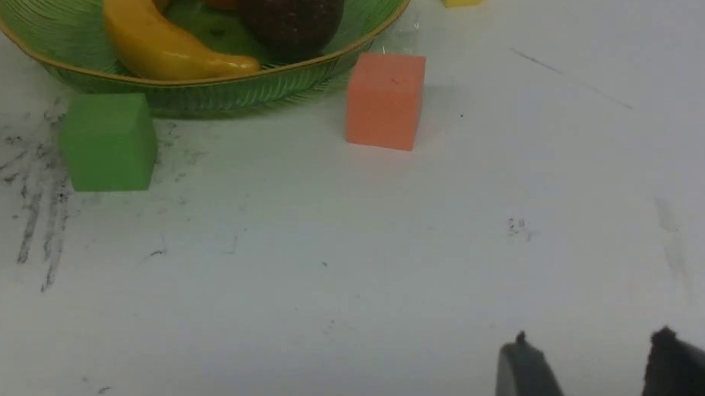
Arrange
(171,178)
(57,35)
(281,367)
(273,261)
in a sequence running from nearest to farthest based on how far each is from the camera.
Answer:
(281,367)
(273,261)
(171,178)
(57,35)

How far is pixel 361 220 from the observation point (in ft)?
1.042

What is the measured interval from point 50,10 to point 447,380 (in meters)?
0.338

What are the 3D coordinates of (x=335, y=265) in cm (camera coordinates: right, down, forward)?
(-0.7, 2.9, 29.7)

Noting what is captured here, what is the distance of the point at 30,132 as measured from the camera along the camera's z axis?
36.7cm

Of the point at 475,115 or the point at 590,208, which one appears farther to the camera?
the point at 475,115

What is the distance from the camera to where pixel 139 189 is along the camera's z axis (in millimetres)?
331

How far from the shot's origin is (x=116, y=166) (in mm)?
321

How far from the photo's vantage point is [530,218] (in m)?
0.321

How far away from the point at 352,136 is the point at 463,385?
0.151 metres

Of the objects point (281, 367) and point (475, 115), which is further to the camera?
point (475, 115)

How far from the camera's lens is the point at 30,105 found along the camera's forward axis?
0.385 meters

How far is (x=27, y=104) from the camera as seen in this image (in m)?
0.386

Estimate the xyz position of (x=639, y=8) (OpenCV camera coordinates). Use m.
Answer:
(0.190, -0.125, 0.472)

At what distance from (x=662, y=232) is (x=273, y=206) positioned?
17.7 centimetres

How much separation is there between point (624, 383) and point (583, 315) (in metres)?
0.032

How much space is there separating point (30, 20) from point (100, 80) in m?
0.094

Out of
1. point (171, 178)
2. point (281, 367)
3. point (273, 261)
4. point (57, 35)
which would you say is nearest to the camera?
point (281, 367)

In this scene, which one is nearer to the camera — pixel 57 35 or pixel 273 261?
pixel 273 261

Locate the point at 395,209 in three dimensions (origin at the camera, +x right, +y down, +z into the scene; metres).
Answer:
(0.020, 0.006, 0.323)

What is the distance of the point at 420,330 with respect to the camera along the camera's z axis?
0.271 m

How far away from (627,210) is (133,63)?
10.53 inches

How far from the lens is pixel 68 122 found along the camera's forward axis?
31.4cm
